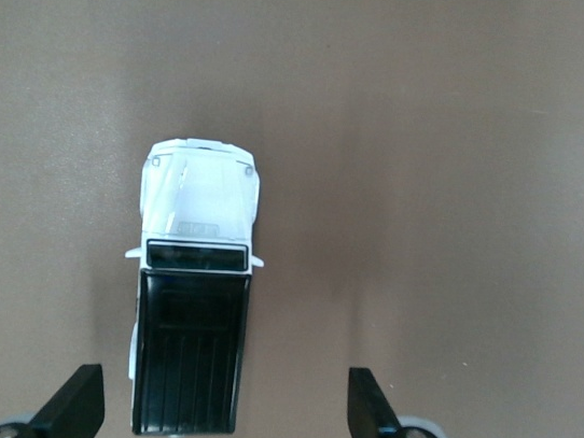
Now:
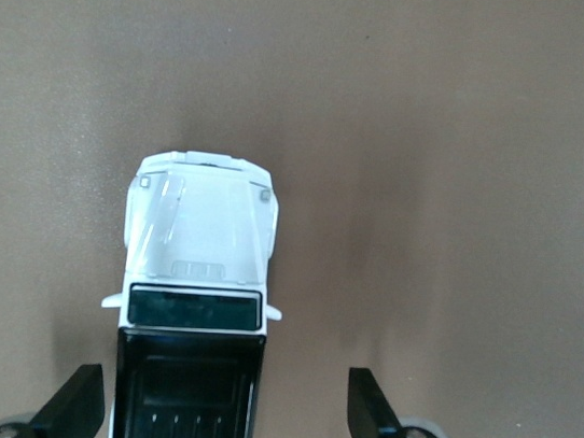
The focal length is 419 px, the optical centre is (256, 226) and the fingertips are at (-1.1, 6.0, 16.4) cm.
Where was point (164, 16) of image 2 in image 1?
[166, 33]
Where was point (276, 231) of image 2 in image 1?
[258, 202]
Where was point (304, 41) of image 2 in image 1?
[278, 50]
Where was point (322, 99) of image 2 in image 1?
[294, 96]
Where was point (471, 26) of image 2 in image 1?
[413, 35]
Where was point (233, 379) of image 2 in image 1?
[227, 307]
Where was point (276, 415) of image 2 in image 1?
[264, 354]
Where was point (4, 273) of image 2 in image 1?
[41, 241]
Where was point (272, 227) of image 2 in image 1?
[254, 196]
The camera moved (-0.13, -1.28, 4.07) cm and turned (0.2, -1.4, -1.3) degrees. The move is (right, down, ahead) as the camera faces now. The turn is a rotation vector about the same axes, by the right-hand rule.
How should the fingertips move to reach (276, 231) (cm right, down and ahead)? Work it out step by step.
Same point in image 1: (258, 202)
Lens distortion: small
Without the rotation = (258, 202) rotated by (-0.2, 1.4, 1.3) degrees = (269, 204)
Disparity in y = 204 − 231 = -27 px
Pixels from centre = 204 − 226 = -22 px
Depth = (focal length × move down − pixels from centre × move ahead) ÷ disparity = (419 × (-1.28) − (-22) × 4.07) ÷ (-27) = (-536.32 − (-89.54)) ÷ (-27) = -446.78 ÷ (-27) = 16.5 cm
Right of the camera = (x − centre x) × depth ÷ focal length = (276 − 256) × 16.5 ÷ 419 = 0.8 cm
Down from the camera = (y − centre y) × depth ÷ focal length = (231 − 226) × 16.5 ÷ 419 = 0.2 cm
Offset = (right, down, depth) − fingertips = (0.8, 0.2, 16.5) − (-1.1, 6.0, 16.4) = (1.9, -5.8, 0.1) cm
Between the fingers? no
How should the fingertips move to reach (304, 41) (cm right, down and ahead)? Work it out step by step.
Same point in image 1: (278, 50)
Lens distortion: small
Without the rotation = (278, 50) rotated by (-0.2, 1.4, 1.3) degrees = (292, 52)
Disparity in x = 292 − 304 = -12 px
Pixels from centre = 292 − 256 = 36 px
Depth = (focal length × move right − pixels from centre × move ahead) ÷ disparity = (419 × (-0.13) − 36 × 4.07) ÷ (-12) = (-54.47 − 146.52) ÷ (-12) = -200.99 ÷ (-12) = 16.7 cm
Right of the camera = (x − centre x) × depth ÷ focal length = (304 − 256) × 16.7 ÷ 419 = 1.9 cm
Down from the camera = (y − centre y) × depth ÷ focal length = (41 − 226) × 16.7 ÷ 419 = -7.4 cm
Offset = (right, down, depth) − fingertips = (1.9, -7.4, 16.7) − (-1.1, 6.0, 16.4) = (3.0, -13.4, 0.3) cm
Between the fingers? no
